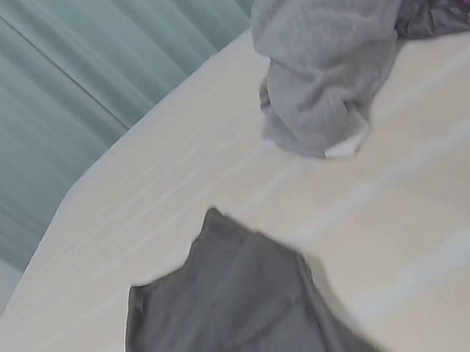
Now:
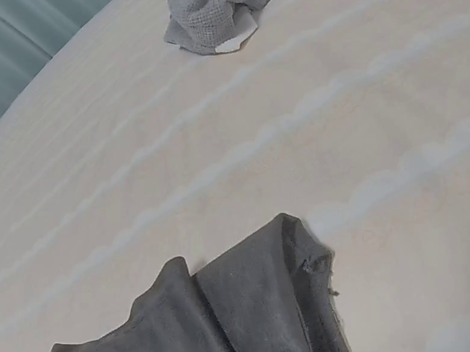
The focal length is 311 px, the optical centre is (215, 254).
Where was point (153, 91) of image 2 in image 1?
[249, 193]
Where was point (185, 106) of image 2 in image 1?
[293, 221]
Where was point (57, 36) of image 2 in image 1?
[134, 110]
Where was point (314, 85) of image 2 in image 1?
[460, 218]
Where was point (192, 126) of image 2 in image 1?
[306, 249]
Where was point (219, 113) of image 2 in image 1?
[340, 239]
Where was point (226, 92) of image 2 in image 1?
[346, 211]
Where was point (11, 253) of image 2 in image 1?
[79, 345]
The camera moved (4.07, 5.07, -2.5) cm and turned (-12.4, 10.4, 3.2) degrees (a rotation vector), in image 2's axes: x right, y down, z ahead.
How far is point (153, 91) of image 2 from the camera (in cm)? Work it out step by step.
In image 1: (249, 193)
Lens distortion: too large to triangulate
Depth ≈ 30.6 cm
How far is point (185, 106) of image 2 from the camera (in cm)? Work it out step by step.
In image 1: (293, 221)
Lens distortion: too large to triangulate
Depth ≈ 25.6 cm
